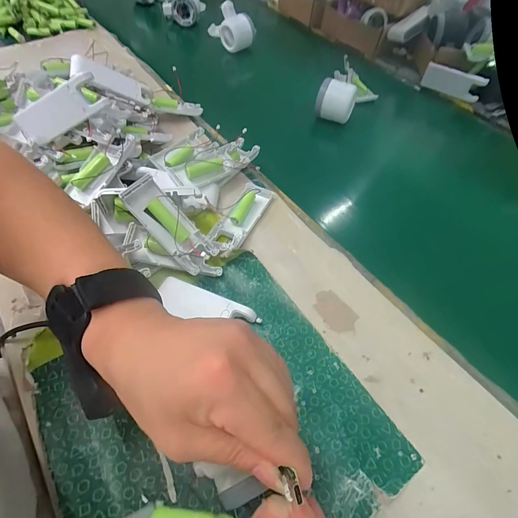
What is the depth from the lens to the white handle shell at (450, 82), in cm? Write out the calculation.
Edges: (427, 66), (487, 84)
True size parallel to the image plane ≈ 11.0 cm
Size in pixels = √((487 - 427)² + (84 - 66)²) = 63 px
Focal length ≈ 310 px
Distance = focal length × true size / size in pixels = 310 × 11.0 / 63 = 54.1 cm
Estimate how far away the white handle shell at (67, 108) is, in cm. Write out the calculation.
Edges: (15, 124), (92, 76)
True size parallel to the image plane ≈ 10.3 cm
Size in pixels = √((92 - 15)² + (124 - 76)²) = 91 px
Distance = focal length × true size / size in pixels = 310 × 10.3 / 91 = 35.1 cm
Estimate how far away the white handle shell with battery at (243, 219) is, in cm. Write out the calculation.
Edges: (264, 188), (212, 255)
True size parallel to the image plane ≈ 10.2 cm
Size in pixels = √((264 - 212)² + (255 - 188)²) = 85 px
Distance = focal length × true size / size in pixels = 310 × 10.2 / 85 = 37.2 cm
